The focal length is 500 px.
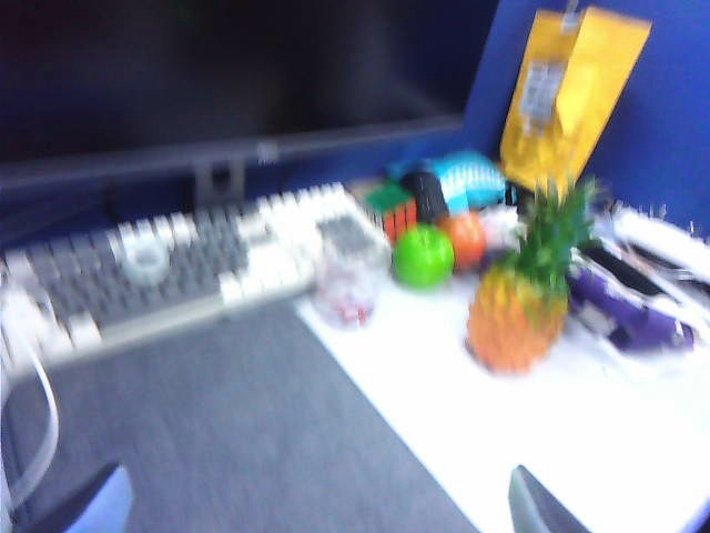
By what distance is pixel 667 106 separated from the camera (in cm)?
78.0

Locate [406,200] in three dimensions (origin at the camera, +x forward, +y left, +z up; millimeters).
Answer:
(690, -58, 93)

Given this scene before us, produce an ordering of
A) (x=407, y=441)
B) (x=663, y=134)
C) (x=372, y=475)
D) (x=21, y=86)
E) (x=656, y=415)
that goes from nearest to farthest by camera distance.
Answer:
(x=21, y=86) < (x=372, y=475) < (x=407, y=441) < (x=656, y=415) < (x=663, y=134)

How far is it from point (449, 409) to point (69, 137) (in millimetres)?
416

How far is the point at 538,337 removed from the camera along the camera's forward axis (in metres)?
0.53

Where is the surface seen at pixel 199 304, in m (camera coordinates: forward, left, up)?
(0.518, 0.170, -0.038)

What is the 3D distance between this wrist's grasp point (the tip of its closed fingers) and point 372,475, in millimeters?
346

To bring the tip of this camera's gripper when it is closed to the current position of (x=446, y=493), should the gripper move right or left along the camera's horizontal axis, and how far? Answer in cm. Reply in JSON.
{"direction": "right", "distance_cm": 7.6}

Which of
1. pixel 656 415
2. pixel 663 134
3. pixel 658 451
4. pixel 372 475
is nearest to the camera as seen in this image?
pixel 372 475

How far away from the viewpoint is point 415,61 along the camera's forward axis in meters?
0.57

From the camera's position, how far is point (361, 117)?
1.858 feet

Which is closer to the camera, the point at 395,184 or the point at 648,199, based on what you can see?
the point at 395,184

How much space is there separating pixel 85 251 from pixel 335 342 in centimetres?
27.7

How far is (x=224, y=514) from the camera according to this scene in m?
0.37

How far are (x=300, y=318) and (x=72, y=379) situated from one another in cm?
21.7

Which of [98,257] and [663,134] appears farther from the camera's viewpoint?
[663,134]

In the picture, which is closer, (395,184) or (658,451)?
(658,451)

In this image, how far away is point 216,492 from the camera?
379mm

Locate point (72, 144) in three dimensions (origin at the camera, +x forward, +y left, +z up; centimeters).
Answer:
(39.3, 22.6, 9.5)

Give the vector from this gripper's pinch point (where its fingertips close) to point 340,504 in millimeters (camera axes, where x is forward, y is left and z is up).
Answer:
(294, 10, -144)

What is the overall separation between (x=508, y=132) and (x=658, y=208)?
287mm

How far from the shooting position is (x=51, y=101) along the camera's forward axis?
1.205ft

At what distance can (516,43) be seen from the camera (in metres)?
0.87

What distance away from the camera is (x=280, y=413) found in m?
0.44

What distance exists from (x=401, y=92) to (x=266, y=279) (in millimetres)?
266

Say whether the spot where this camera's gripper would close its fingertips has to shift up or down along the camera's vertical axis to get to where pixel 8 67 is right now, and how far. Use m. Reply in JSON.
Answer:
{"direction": "up", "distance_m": 0.173}

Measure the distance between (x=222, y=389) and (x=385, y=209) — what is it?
33.2 cm
